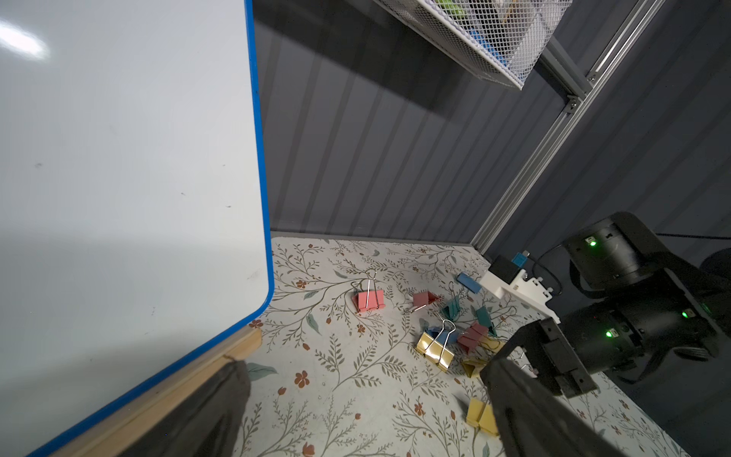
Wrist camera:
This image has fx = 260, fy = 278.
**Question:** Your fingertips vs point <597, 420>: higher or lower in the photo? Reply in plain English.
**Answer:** In the photo, the fingertips appear higher than point <597, 420>.

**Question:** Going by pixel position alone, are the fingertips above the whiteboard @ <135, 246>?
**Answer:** No.

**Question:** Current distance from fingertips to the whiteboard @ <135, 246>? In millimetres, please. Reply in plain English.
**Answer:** From the fingertips, the distance to the whiteboard @ <135, 246> comes to 136 mm.

